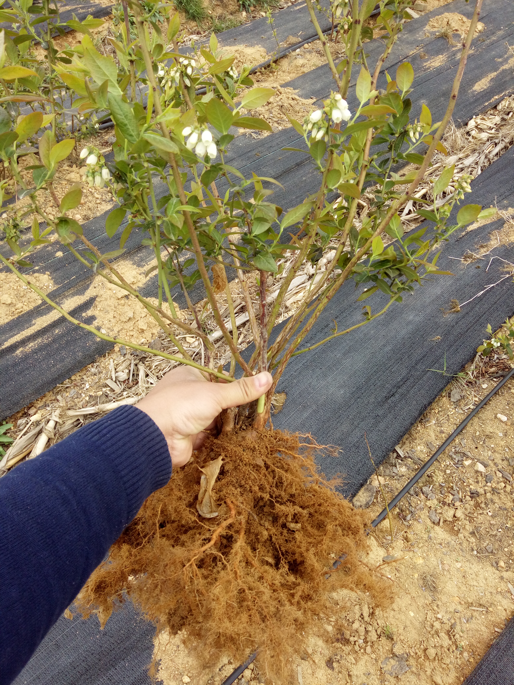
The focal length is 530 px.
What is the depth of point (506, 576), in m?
0.81
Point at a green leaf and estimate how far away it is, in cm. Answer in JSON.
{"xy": [101, 67], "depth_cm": 41.9}
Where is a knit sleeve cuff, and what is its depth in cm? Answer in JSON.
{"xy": [133, 451], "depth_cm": 58.6}
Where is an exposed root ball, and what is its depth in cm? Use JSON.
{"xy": [239, 554], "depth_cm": 60.5}
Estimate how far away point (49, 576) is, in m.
0.51
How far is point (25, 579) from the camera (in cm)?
49.6
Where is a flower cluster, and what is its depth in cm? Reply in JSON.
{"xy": [332, 112], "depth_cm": 44.1}
